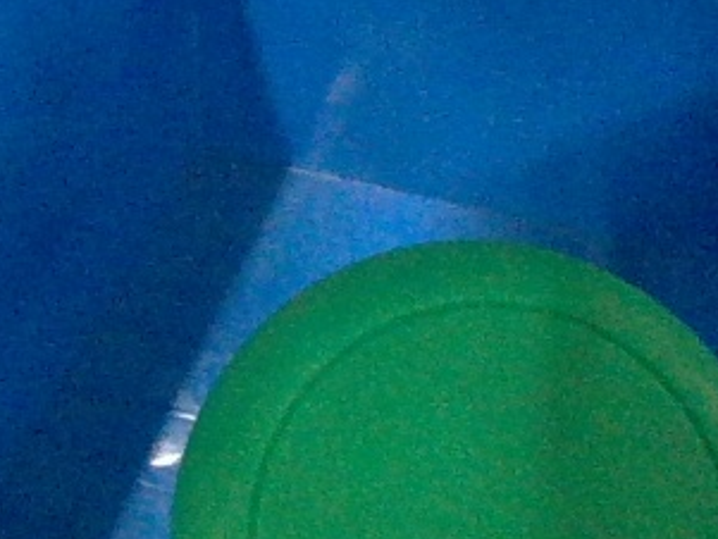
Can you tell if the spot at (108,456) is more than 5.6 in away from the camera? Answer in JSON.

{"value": true}

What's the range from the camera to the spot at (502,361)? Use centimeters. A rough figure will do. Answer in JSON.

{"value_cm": 7}

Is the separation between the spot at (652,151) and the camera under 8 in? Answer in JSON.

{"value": false}

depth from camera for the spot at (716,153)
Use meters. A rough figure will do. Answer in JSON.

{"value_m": 0.41}

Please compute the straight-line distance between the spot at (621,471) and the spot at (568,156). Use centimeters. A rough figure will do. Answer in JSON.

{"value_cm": 38}

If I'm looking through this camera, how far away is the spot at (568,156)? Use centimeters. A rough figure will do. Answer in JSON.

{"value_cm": 43}

